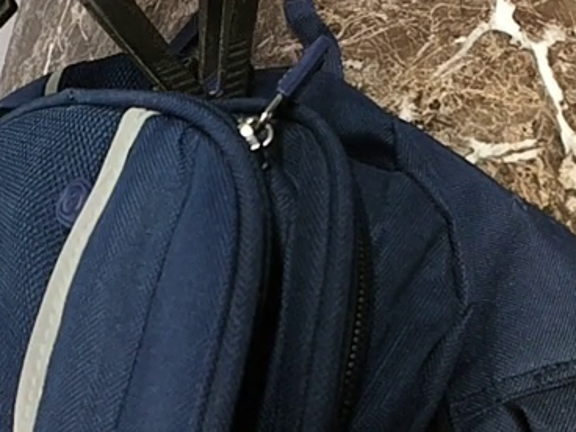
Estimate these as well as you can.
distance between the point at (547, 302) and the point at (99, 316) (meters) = 0.11
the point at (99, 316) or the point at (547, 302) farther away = point at (547, 302)
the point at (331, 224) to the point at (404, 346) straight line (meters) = 0.04
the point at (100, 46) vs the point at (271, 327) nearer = point at (271, 327)
